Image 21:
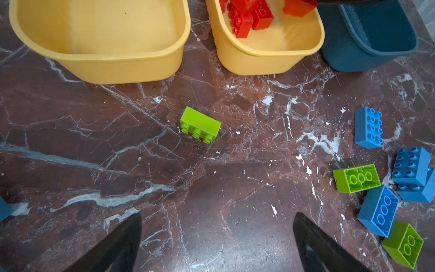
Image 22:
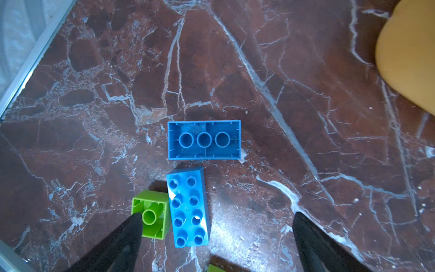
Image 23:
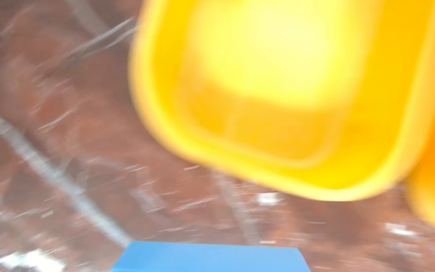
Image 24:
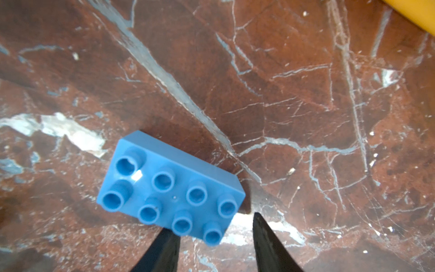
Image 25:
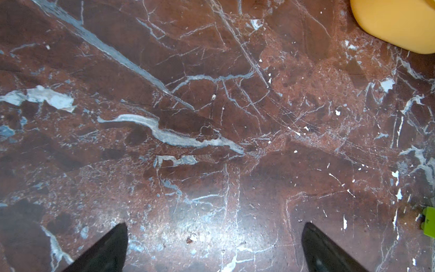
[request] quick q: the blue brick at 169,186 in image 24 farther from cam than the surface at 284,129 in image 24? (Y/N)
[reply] N
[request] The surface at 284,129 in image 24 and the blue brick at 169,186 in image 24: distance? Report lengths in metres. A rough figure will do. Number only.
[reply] 0.07
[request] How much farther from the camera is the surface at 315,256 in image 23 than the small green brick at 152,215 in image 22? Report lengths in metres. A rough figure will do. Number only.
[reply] 0.06
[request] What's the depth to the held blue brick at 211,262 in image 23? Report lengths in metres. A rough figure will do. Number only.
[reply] 0.08
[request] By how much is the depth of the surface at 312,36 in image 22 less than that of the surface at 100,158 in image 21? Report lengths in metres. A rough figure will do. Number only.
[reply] 0.04
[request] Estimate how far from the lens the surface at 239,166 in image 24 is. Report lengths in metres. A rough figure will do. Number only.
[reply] 0.09
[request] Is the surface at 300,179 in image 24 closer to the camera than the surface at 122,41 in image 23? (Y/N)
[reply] Y
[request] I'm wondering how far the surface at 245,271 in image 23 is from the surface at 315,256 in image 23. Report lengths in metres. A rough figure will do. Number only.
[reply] 0.16
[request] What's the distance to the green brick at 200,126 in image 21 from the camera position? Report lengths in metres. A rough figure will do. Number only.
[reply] 0.19
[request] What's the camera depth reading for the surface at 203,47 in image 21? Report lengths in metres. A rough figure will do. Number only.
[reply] 0.25
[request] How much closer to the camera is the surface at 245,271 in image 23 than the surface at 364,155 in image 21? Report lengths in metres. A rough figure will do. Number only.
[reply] 0.20
